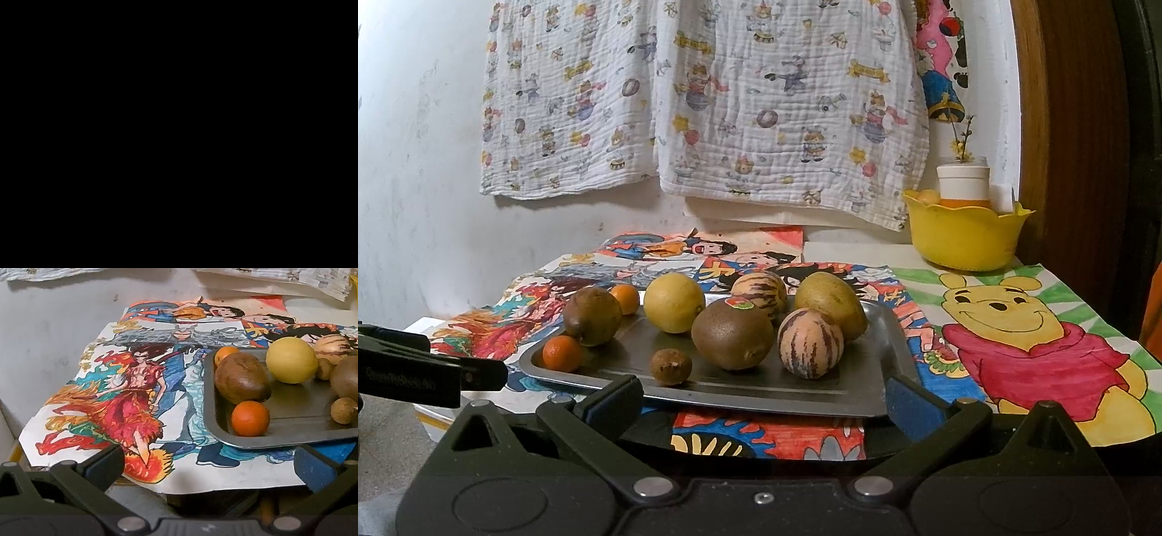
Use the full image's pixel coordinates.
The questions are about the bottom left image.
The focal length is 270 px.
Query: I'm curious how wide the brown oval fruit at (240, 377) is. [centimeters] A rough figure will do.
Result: Something like 5 cm.
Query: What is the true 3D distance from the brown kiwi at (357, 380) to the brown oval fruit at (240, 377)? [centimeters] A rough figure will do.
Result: Approximately 13 cm.
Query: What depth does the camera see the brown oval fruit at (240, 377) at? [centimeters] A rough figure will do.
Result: Its depth is about 24 cm.
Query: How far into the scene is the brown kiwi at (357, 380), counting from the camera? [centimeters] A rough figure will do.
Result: 25 cm, roughly.
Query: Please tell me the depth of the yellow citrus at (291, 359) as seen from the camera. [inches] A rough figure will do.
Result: 12 in.
